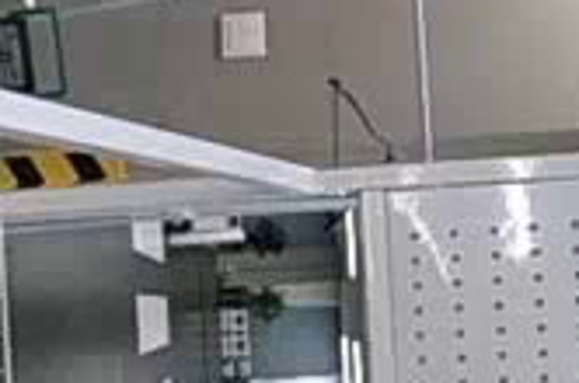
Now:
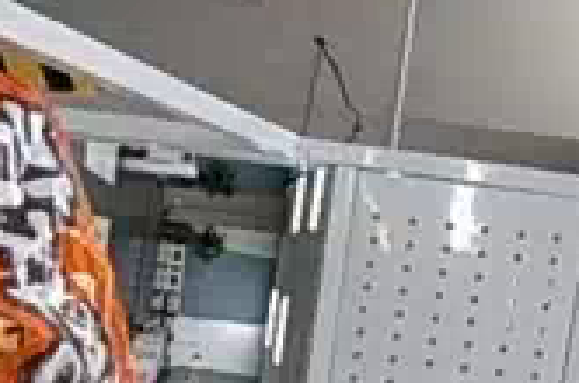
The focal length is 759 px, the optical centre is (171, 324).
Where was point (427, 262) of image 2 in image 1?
[478, 273]
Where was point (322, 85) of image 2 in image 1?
[344, 122]
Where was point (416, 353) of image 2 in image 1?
[488, 372]
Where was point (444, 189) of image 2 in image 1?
[481, 193]
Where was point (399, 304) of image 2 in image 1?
[458, 323]
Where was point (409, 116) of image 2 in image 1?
[442, 136]
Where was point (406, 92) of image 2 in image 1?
[431, 111]
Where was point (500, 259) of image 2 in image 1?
[558, 254]
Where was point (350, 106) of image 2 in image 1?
[376, 136]
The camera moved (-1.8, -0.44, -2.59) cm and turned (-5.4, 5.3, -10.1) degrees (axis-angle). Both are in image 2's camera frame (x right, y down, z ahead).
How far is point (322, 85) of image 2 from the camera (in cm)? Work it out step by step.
Same point in image 1: (344, 122)
Lens distortion: small
With the camera's turn undone = (344, 122) rotated by (5.4, -5.3, 10.1) degrees = (315, 76)
Parallax in y = 76 − 85 = -9 px, too small to triangulate
Depth by eye ≈ 212.2 cm
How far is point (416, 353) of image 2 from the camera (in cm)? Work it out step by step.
Same point in image 1: (488, 372)
Lens distortion: small
With the camera's turn undone = (488, 372) rotated by (5.4, -5.3, 10.1) degrees = (401, 347)
Parallax in x = 401 − 416 = -15 px
Pixels from centre = 401 − 171 = 230 px
Depth = (focal length × move right − pixels from centre × move ahead) ÷ parallax = (759 × (-1.8) − 230 × (-2.59)) ÷ (-15) = (-1366.2 − (-595.7)) ÷ (-15) = -770.5 ÷ (-15) = 51.4 cm
